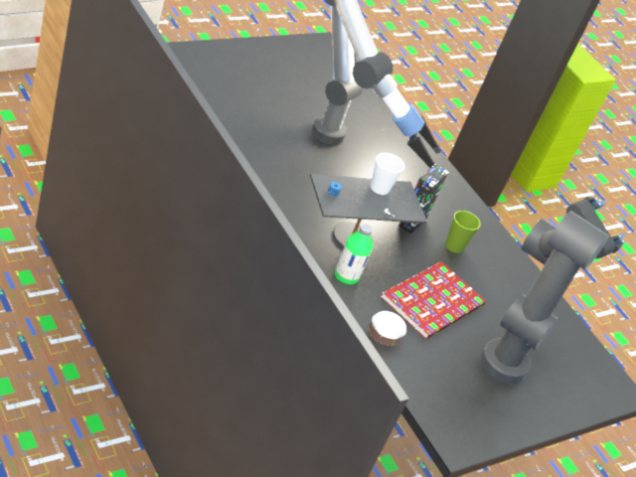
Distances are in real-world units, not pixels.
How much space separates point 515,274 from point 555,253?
511 millimetres

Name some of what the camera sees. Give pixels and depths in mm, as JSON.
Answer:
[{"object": "book", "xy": [433, 299], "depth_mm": 2791}]

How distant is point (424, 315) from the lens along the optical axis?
274.0 cm

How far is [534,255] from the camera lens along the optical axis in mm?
2671

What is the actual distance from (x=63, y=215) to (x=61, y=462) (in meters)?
0.77

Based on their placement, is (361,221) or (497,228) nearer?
(361,221)

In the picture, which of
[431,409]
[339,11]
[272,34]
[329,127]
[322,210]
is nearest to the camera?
[431,409]

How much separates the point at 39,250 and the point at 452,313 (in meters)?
1.43

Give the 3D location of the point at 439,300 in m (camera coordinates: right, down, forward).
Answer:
(0.302, 0.154, 2.795)

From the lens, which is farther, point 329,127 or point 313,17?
point 313,17

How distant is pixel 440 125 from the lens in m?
4.70

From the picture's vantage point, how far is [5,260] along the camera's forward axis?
11.357ft

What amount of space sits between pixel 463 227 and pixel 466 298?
0.20 meters

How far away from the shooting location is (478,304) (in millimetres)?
2825

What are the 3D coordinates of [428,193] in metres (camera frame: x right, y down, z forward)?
(0.284, -0.116, 2.885)

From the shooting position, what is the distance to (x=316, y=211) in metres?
2.94

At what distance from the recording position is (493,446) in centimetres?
251.0

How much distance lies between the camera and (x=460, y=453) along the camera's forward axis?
8.096 feet
